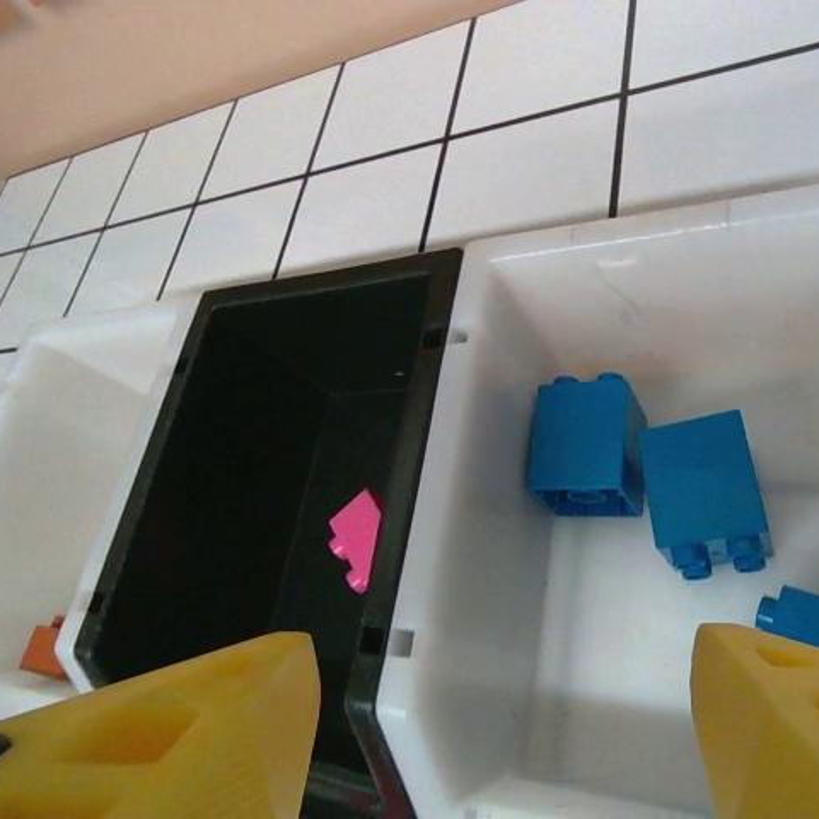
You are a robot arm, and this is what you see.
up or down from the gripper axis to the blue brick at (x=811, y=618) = down
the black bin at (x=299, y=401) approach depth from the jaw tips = 20.4 centimeters
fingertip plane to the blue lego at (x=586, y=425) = 12.9 centimeters
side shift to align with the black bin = 8.6 centimeters to the left
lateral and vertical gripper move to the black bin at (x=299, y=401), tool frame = 8.6 centimeters to the left; 5.6 centimeters down
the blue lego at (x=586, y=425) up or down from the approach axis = down
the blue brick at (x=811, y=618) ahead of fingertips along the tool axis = 6.3 centimeters
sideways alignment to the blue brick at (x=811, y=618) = 8.1 centimeters to the right
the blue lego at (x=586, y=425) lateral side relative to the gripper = right
